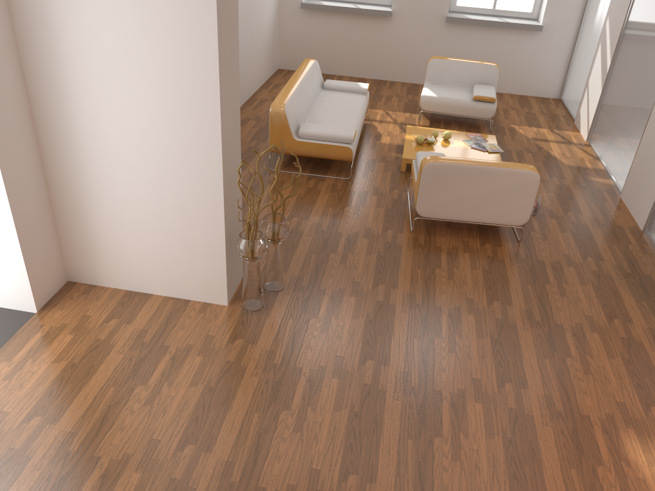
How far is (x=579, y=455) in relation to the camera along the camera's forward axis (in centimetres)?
286

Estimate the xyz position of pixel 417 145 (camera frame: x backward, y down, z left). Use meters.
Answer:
(-5.99, -1.06, -0.95)

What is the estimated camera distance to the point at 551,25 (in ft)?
26.0

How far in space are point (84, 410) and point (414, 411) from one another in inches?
67.5

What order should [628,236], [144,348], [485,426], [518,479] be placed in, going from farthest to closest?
[628,236] > [144,348] > [485,426] > [518,479]

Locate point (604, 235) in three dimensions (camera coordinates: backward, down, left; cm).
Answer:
(-487, -9, -237)

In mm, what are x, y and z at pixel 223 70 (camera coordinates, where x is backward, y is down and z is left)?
(-2992, -926, 548)

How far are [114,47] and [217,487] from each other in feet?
7.38

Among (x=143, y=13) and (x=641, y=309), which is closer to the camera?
(x=143, y=13)

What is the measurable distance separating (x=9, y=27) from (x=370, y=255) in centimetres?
272

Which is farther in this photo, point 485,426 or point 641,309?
point 641,309

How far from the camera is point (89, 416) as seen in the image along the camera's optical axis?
2880 mm

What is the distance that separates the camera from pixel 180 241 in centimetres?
352

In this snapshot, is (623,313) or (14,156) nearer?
(14,156)

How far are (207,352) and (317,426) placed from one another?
0.83m

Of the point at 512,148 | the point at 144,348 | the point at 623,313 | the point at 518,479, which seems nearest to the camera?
the point at 518,479

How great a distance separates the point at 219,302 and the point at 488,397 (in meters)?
1.76

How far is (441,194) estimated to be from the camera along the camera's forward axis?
4460mm

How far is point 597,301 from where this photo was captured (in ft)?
13.2

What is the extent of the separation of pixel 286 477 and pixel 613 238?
11.8 ft

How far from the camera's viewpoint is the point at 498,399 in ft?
10.3

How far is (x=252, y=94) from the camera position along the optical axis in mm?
7630

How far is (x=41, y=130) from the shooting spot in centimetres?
328
